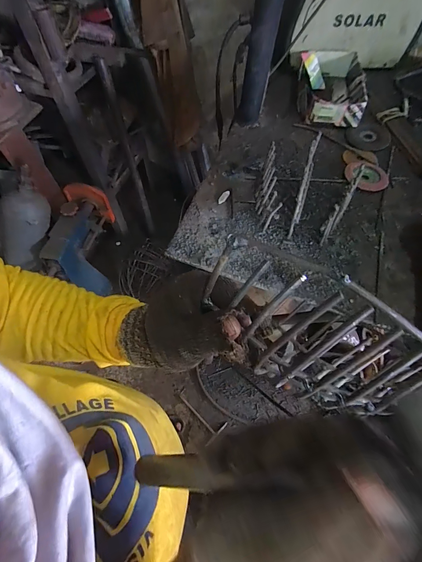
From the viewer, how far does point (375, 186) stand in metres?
0.600

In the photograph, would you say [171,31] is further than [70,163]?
No

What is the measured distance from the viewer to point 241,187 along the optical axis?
60.8cm

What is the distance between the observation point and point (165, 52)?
3.129ft

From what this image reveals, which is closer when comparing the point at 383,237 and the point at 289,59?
the point at 383,237

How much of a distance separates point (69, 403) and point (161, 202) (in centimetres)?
150.8

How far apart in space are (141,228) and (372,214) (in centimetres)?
134.3

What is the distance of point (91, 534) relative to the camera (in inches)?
6.39

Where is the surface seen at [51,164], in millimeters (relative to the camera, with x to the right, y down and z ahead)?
(-762, -558, 1396)

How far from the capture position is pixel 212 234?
54.4 centimetres

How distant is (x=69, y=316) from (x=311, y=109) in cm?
69.1

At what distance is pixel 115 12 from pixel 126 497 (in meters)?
1.352

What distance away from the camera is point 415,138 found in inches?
26.10

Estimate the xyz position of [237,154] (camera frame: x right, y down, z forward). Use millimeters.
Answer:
(59, -285, 657)

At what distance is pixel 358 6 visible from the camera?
2.254 feet

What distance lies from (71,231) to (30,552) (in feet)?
3.843

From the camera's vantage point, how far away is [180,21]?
879mm

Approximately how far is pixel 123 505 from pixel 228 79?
1286 mm

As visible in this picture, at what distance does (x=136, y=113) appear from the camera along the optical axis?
3.981 ft

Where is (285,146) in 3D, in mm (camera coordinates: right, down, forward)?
(176, -317, 688)

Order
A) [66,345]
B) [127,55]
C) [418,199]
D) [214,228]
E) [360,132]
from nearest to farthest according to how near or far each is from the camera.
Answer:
[66,345] < [214,228] < [418,199] < [360,132] < [127,55]

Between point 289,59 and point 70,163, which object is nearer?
point 289,59

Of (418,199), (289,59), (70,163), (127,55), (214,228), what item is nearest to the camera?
(214,228)
